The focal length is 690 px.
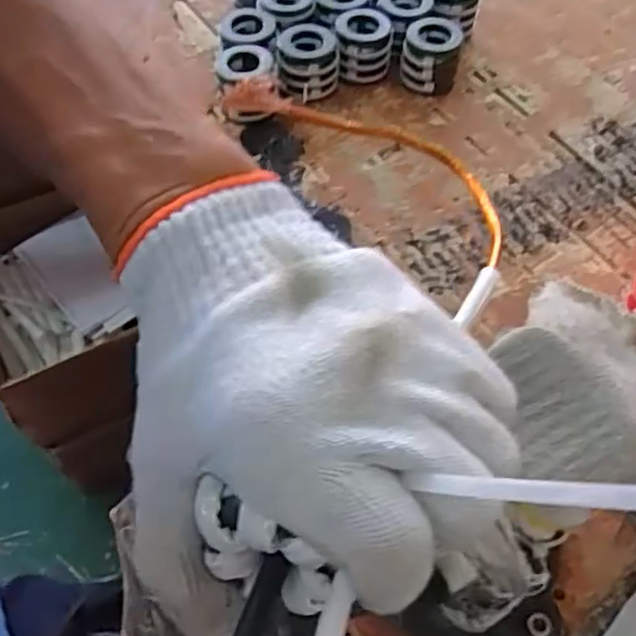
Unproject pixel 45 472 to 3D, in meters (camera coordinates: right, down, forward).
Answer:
(-0.495, 0.281, 1.249)

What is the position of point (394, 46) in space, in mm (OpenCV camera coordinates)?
(68, -240, 605)

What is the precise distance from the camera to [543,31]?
647 millimetres

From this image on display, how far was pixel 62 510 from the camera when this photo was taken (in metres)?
1.210

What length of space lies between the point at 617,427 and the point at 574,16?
52.2cm

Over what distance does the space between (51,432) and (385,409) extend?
950 mm

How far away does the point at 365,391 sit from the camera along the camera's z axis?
188mm

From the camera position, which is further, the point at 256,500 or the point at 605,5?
the point at 605,5

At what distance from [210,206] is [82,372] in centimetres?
76.9

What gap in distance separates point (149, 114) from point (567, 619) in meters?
0.311

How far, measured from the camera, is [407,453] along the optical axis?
18.4cm

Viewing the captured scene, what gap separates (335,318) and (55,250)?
39.59 inches

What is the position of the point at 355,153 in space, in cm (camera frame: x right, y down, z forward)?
(3.0, -13.1, 54.6)

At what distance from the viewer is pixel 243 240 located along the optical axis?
22.5 cm

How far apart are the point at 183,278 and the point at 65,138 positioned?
63 mm

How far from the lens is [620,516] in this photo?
0.376 metres

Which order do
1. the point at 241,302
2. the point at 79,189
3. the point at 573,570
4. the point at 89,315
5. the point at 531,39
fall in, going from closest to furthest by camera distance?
the point at 241,302
the point at 79,189
the point at 573,570
the point at 531,39
the point at 89,315

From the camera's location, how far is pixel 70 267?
1.095 meters

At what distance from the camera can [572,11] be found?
0.665 m

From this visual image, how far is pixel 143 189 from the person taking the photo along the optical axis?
0.761ft

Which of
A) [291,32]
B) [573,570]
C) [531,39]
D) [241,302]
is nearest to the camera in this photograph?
[241,302]

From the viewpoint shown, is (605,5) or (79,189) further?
(605,5)

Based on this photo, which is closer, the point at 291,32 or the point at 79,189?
the point at 79,189
